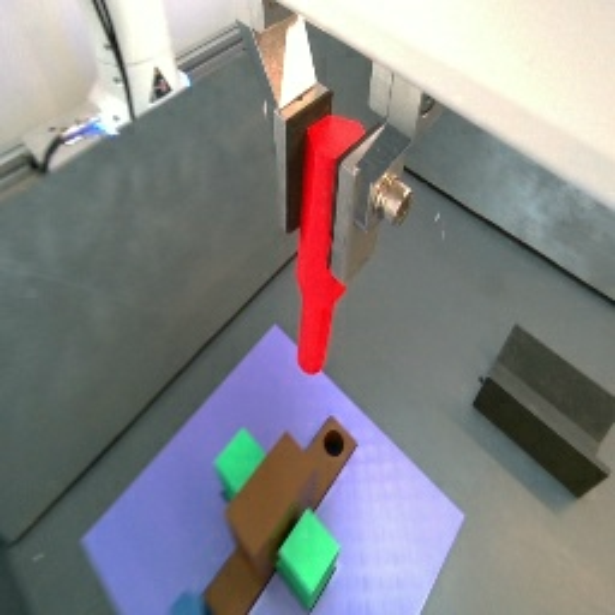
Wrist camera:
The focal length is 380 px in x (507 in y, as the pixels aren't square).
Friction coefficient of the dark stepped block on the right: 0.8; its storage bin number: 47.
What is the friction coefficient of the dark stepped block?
0.8

What distance separates the surface at (536, 488) from the camera in inches?
15.1

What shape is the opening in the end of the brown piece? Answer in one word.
Round

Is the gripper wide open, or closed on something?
Closed on an object

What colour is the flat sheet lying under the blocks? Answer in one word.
Purple

